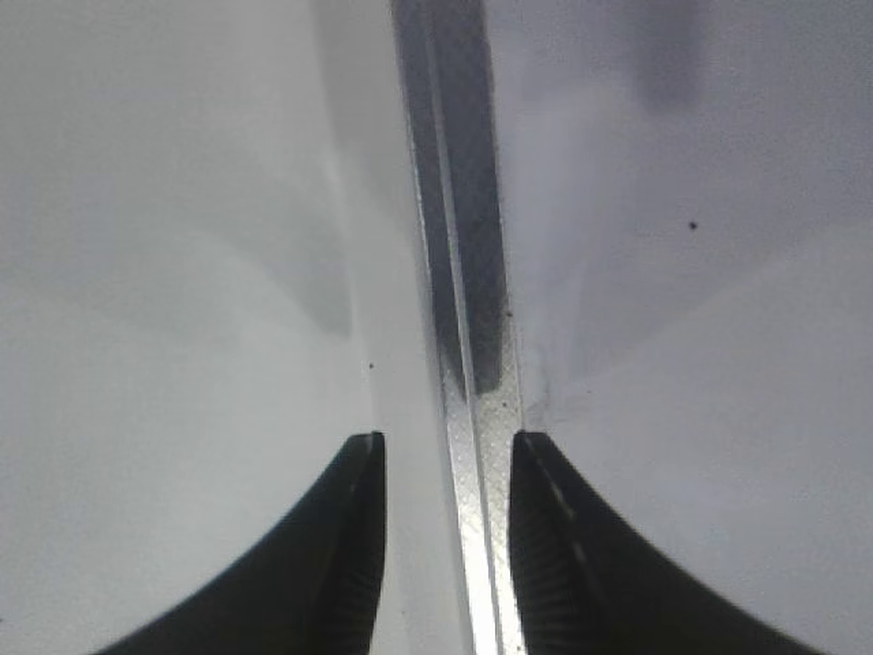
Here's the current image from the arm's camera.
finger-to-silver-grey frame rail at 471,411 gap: 4.1cm.
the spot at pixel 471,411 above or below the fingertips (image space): Above.
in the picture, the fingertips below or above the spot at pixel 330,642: Above.
